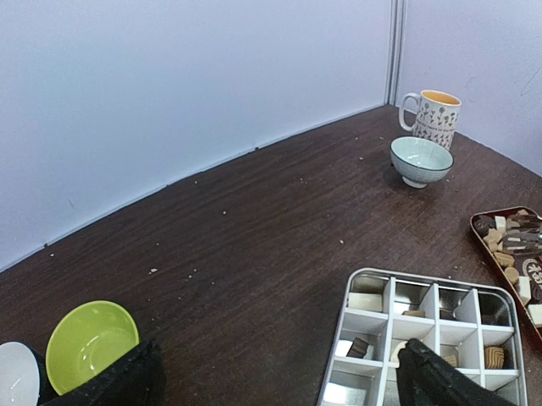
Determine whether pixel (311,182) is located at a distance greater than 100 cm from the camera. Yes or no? No
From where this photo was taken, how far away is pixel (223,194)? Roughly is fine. About 46 cm.
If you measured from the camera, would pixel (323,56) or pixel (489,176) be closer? Pixel (489,176) is the nearer one.
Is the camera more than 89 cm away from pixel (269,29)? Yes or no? No
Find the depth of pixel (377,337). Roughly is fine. That's 24 cm.
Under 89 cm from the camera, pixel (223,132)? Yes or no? Yes
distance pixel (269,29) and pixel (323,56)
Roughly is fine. Around 16 cm, point to point.
